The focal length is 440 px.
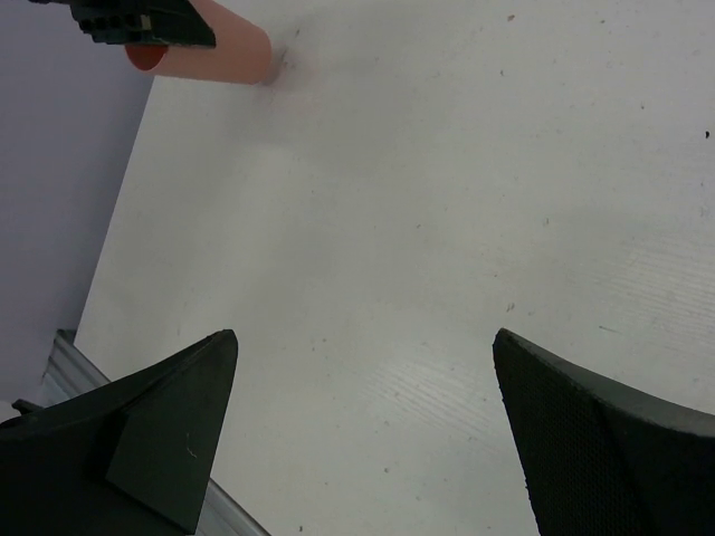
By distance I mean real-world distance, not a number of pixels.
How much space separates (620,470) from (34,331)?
32.84 inches

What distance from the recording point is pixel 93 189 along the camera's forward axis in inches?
27.16

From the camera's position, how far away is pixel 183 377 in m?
0.105

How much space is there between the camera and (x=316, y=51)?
1.549 feet

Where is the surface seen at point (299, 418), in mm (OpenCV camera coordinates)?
(-61, 132, 405)

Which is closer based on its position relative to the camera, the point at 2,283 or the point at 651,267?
the point at 651,267

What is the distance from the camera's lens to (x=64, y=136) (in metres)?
0.641

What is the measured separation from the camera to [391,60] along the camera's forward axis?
41.1 cm

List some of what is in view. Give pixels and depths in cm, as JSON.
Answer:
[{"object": "tumbler", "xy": [218, 50], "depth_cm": 42.2}]

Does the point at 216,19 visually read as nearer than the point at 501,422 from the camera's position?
No

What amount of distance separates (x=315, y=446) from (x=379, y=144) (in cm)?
27.8

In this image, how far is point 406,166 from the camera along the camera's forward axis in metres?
0.383

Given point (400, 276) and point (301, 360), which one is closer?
point (400, 276)

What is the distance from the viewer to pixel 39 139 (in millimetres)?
619

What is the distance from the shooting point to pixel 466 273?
0.335 m

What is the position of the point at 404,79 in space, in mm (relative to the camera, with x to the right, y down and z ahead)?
(35, -178, 398)

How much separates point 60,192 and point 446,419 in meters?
0.661

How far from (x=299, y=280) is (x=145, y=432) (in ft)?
1.138
